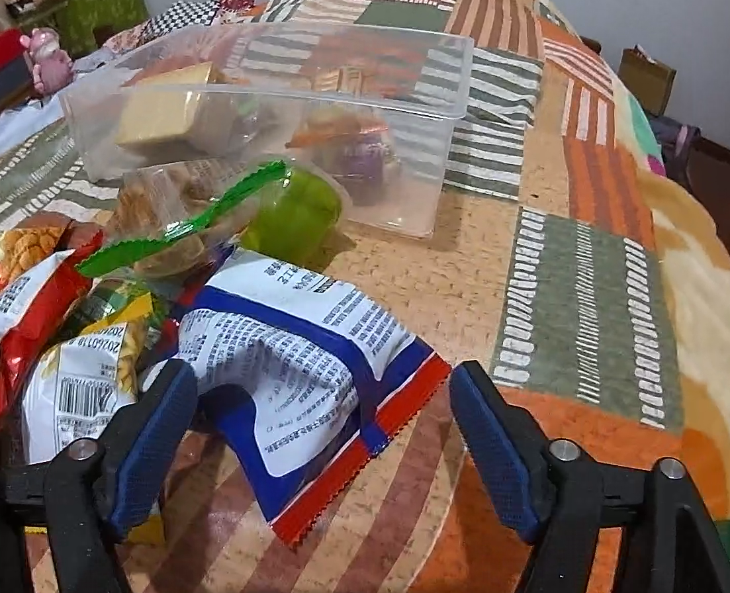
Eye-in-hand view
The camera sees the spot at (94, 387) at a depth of 11.1 centimeters.
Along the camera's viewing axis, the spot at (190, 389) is 10.2 centimeters out.
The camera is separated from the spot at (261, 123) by 18.7 centimeters.
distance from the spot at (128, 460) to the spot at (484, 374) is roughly 8.8 centimeters
